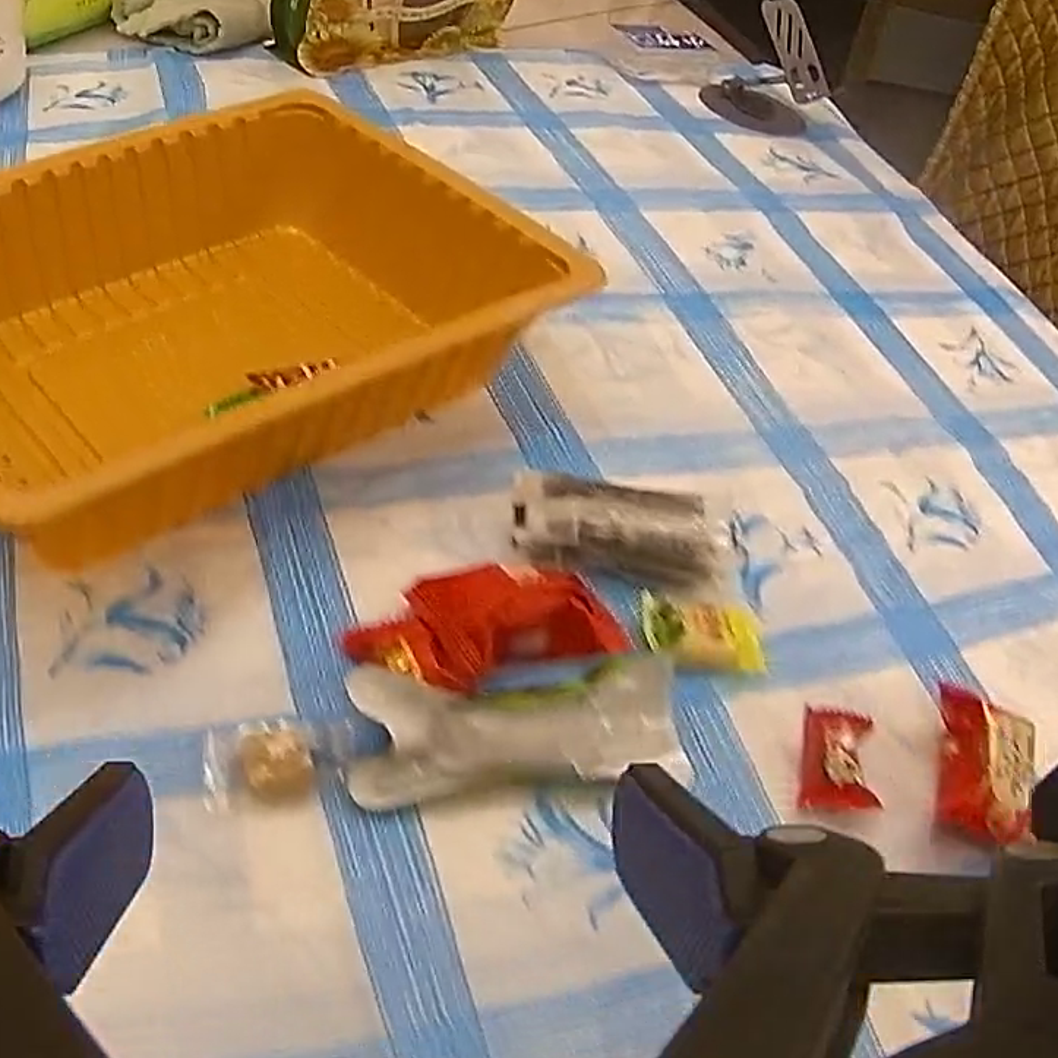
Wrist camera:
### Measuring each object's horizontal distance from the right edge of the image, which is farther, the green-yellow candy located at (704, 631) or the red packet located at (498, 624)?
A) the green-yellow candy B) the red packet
B)

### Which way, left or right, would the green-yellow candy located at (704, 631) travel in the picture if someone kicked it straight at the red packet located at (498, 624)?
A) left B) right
A)

